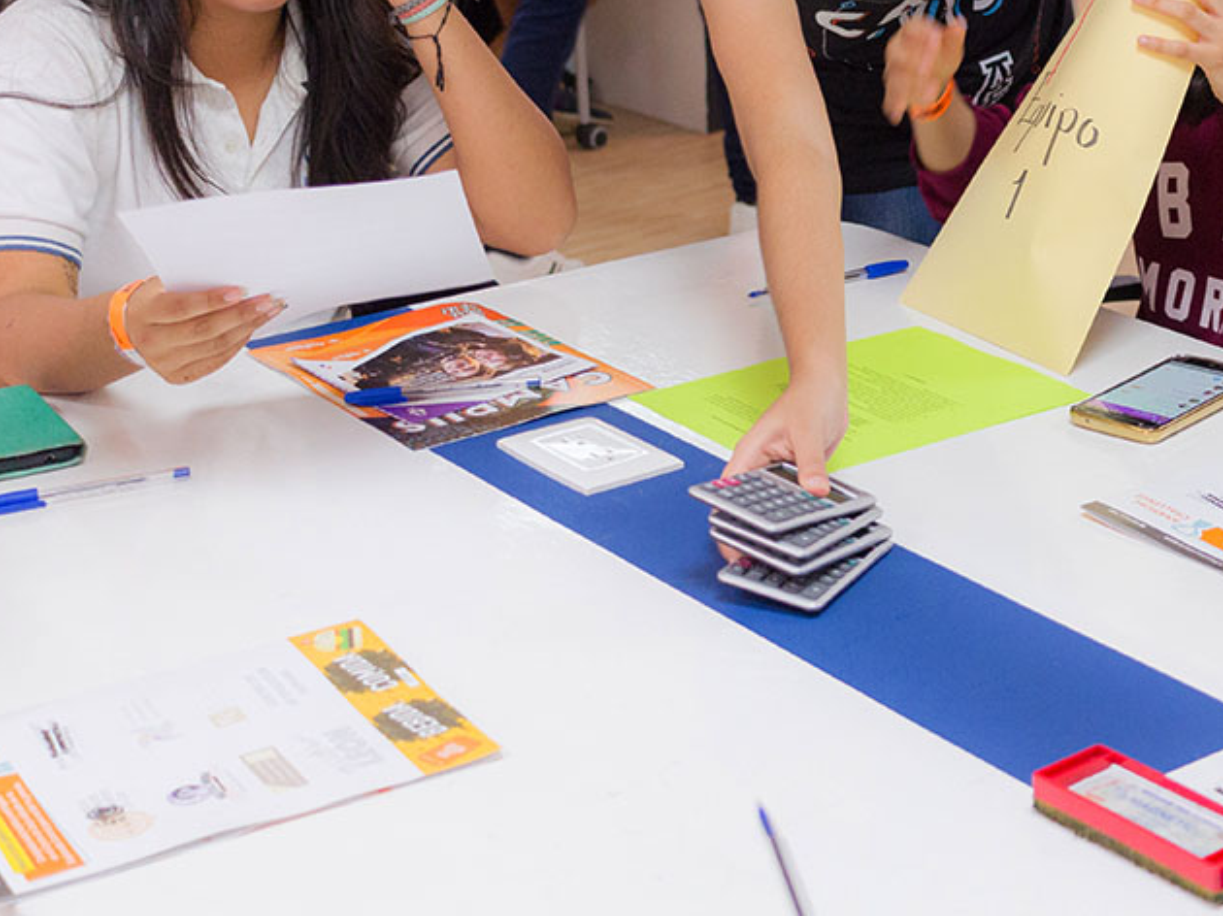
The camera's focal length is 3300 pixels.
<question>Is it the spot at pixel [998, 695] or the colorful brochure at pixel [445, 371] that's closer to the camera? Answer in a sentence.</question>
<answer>Between the spot at pixel [998, 695] and the colorful brochure at pixel [445, 371], the one closer to the camera is the spot at pixel [998, 695].</answer>
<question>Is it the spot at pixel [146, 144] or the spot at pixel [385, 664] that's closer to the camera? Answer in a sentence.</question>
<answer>Between the spot at pixel [146, 144] and the spot at pixel [385, 664], the one closer to the camera is the spot at pixel [385, 664].</answer>
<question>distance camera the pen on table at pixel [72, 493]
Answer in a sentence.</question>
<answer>From the lens, the pen on table at pixel [72, 493] is about 7.3 feet away.</answer>
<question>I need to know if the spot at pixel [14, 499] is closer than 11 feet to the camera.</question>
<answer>yes</answer>
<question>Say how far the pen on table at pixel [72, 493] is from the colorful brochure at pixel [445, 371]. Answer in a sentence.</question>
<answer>The vector from the pen on table at pixel [72, 493] to the colorful brochure at pixel [445, 371] has a length of 1.0 feet.</answer>
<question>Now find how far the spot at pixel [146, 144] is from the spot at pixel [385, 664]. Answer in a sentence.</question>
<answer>A string stretched from the spot at pixel [385, 664] to the spot at pixel [146, 144] would measure 2.5 feet.</answer>
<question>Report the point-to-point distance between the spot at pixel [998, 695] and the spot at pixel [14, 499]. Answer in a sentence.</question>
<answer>The estimated distance from the spot at pixel [14, 499] to the spot at pixel [998, 695] is 2.3 feet.</answer>
